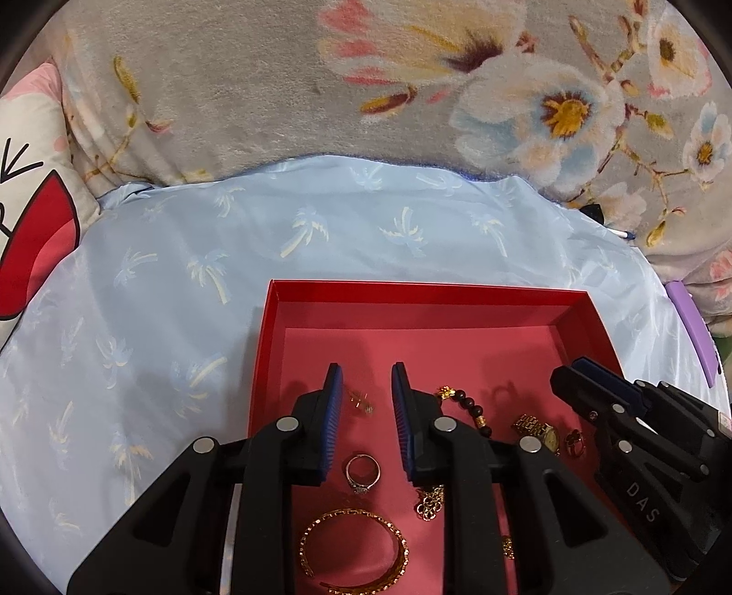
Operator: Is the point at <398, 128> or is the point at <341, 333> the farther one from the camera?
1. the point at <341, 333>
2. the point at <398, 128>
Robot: 2
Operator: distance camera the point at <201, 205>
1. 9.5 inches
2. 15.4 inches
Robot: 1
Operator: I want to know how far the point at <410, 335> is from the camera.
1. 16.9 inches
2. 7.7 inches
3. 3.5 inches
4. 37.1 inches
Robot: 2
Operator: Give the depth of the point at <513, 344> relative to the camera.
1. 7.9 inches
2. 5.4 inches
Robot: 1
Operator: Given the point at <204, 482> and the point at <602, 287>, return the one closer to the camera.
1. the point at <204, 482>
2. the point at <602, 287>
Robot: 1
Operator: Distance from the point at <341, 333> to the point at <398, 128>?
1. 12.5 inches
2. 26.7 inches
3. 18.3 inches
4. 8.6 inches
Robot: 4
